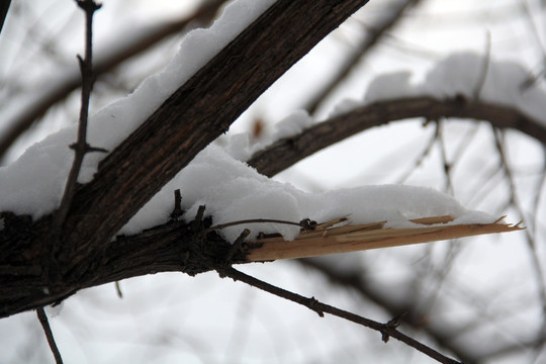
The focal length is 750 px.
Q: Find the distance between the bare twig seen at (253, 221) and the camera.
A) 2.252 m
B) 1.380 m
C) 0.846 m
D) 0.518 m
A: D
Q: Estimate depth: the pale yellow wood splinter seen at (366, 238).
A) 0.529 m
B) 0.169 m
C) 0.299 m
A: A
Q: How far is the spot at (396, 240) from me, looking through this camera?
A) 0.530 m
B) 0.263 m
A: A
Q: Checking: how far is the spot at (53, 272) from my camera right now?
A) 0.497 m
B) 1.756 m
C) 1.153 m
D) 0.757 m
A: A
